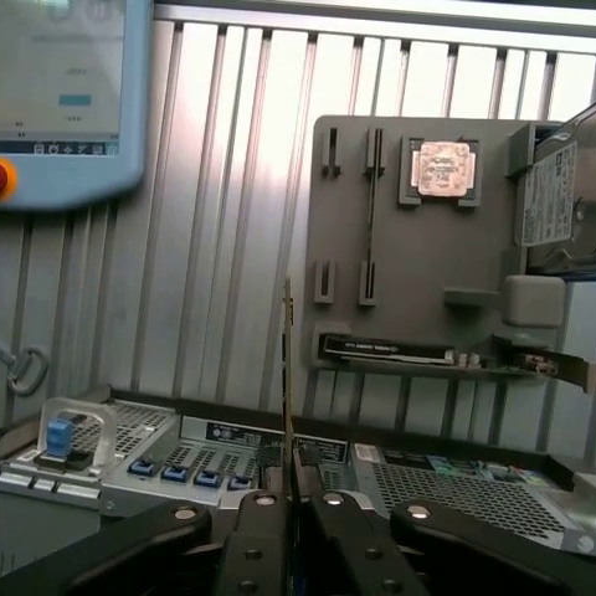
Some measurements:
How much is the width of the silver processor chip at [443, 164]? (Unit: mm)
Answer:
roughly 49 millimetres
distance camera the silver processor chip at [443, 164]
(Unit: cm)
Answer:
roughly 39.2 centimetres
